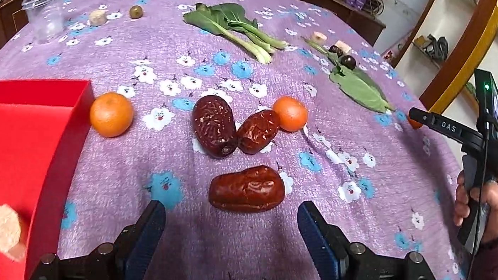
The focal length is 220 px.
<question>Distance of the red date from the lens in centimeters?</question>
<answer>13.1 cm.</answer>
<question>Hey, how wide's the red date in centimeters?</question>
<answer>2.7 cm.</answer>
<question>Give me a length estimate for the red date. Report lengths in centimeters.</question>
<answer>4.9 cm.</answer>
